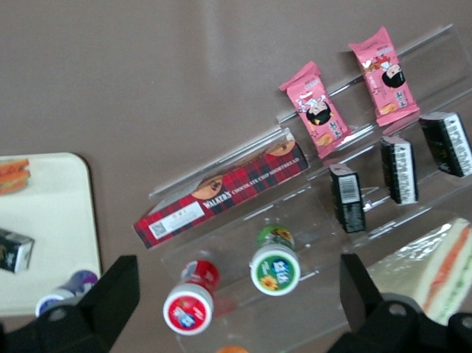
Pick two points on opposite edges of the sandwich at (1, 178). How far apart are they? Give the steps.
Actual size ≈ 5.2 cm
Opposite edges: (0, 160), (3, 193)
Size in the image = √((3 - 0)² + (193 - 160)²) = 33 px
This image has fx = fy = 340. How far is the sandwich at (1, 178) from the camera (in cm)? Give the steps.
Distance = focal length · actual size / size in the image = 340 · 5.2 / 33 = 53.6 cm
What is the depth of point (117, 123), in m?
0.540
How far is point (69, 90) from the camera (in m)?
0.537
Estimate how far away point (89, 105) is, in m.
0.538
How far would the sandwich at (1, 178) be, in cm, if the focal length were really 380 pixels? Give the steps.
Distance = focal length · actual size / size in the image = 380 · 5.2 / 33 = 59.9 cm
